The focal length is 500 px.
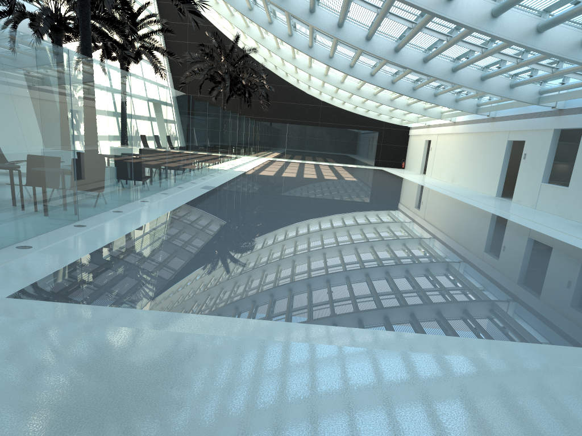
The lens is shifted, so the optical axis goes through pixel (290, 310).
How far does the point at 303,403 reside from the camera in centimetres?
325

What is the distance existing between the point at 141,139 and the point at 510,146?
15387 mm

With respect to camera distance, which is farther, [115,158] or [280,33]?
[280,33]

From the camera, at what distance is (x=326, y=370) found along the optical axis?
3743 mm

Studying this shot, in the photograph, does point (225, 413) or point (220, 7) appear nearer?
point (225, 413)

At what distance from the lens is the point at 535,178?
17321 mm

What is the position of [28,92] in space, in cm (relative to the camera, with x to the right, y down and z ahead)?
(-352, -292, 664)

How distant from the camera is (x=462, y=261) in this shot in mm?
8131

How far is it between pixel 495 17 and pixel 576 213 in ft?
23.4

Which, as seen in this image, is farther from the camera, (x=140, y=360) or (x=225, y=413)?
(x=140, y=360)

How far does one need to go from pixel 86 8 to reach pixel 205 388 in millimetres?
10546

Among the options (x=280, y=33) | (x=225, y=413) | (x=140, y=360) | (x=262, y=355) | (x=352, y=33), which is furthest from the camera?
(x=280, y=33)

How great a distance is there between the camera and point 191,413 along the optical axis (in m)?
3.03

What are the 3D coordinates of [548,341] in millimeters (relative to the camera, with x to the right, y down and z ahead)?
(2530, 309, 4874)

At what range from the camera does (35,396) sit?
3.07m

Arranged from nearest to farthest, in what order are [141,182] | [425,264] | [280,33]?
[425,264], [141,182], [280,33]

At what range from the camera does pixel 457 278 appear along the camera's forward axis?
701cm

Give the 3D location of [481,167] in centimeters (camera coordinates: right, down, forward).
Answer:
(878, -658, 2290)

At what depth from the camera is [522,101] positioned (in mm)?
15912

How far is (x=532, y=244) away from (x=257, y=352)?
8.36m

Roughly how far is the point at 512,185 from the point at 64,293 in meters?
29.8

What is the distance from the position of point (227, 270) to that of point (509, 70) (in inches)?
452

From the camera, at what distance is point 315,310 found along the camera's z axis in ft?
17.0
